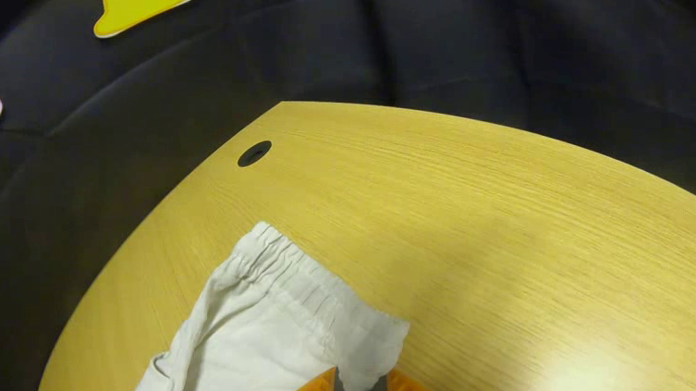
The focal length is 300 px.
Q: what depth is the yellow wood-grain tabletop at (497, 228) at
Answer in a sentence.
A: It's about 16.8 cm away.
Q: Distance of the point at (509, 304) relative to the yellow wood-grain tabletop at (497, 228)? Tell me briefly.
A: approx 5.7 cm
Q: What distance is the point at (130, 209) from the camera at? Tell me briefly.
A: About 38.2 cm from the camera.
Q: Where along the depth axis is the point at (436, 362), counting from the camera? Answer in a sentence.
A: It's about 12.0 cm away.
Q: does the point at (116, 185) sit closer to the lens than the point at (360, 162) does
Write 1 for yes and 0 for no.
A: 0
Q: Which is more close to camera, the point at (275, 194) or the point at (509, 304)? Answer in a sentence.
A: That's the point at (509, 304).
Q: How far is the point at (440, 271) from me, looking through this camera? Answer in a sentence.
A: It's about 16.1 cm away.
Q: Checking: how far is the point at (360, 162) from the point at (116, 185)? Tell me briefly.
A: Looks like 36.8 cm.
